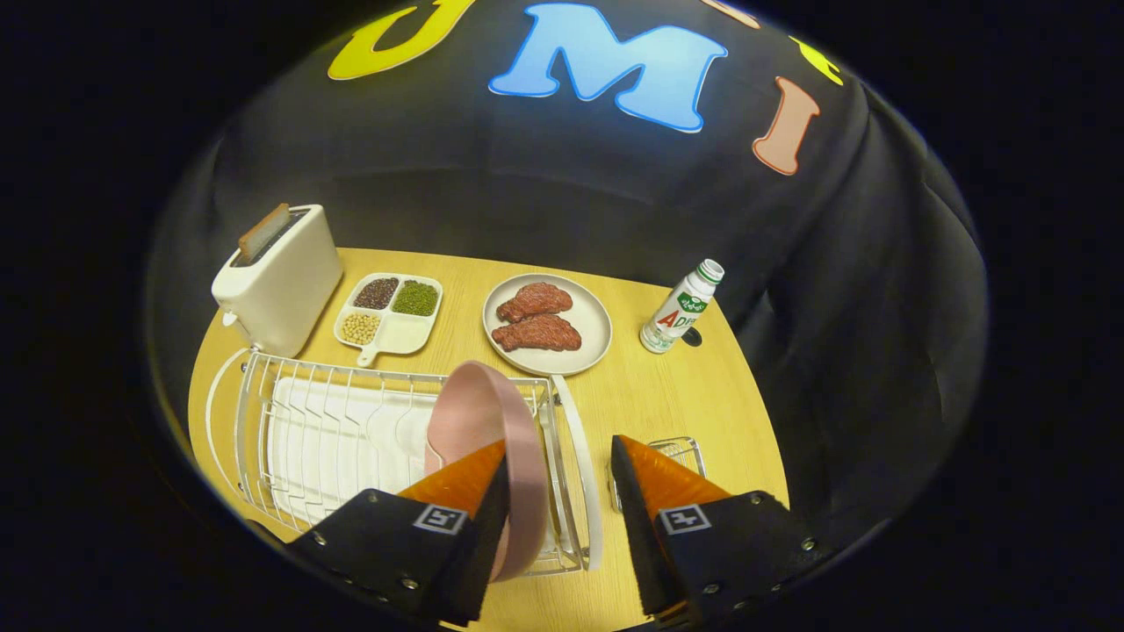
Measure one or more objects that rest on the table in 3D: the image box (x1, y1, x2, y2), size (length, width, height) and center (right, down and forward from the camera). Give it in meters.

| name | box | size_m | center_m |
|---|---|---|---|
| white divided dish | [334, 272, 443, 368] | [0.194, 0.158, 0.022] | [-0.285, 0.015, 0.383] |

